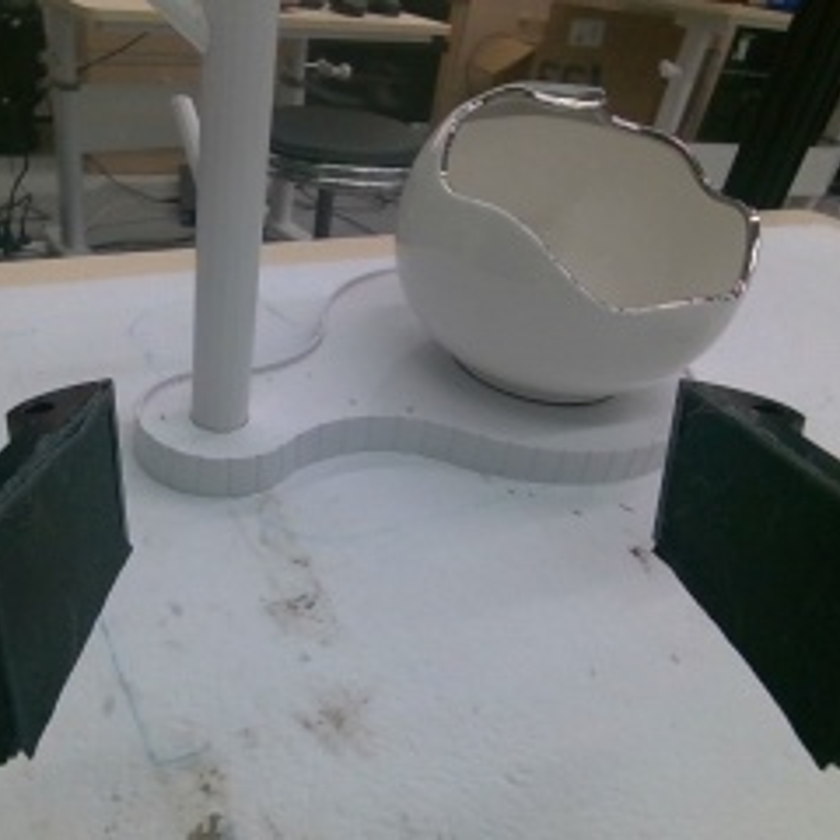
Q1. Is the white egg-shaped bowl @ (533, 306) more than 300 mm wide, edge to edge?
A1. no

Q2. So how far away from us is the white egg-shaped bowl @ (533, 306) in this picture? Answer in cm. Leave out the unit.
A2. 26

